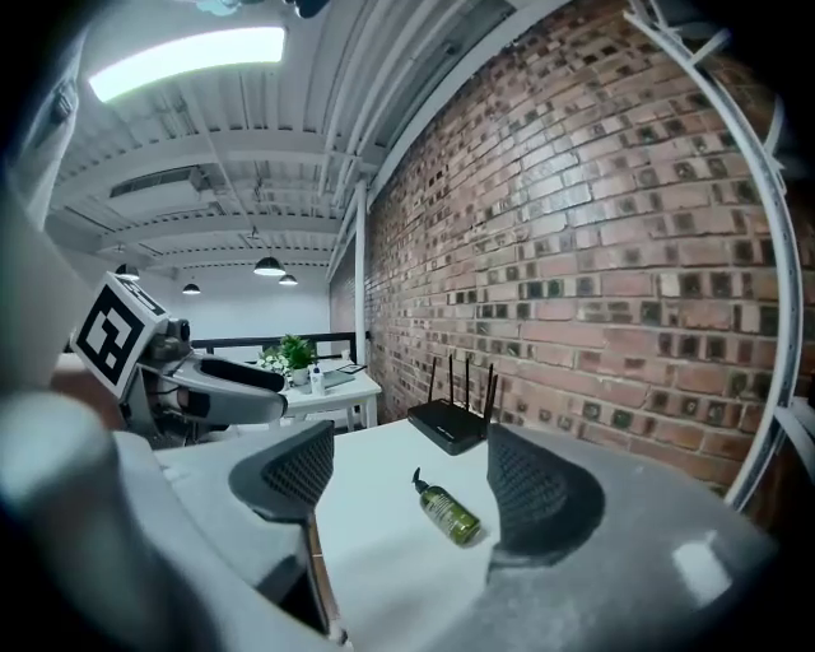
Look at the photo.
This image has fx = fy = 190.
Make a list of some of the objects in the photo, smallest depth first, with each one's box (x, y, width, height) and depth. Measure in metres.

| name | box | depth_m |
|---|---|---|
| black wifi router | [408, 355, 90, 101] | 0.519 |
| white bottle | [311, 365, 15, 31] | 0.843 |
| white table | [281, 360, 101, 72] | 0.944 |
| green potted plant | [279, 335, 37, 50] | 0.959 |
| black pendant lamp | [253, 256, 32, 20] | 2.373 |

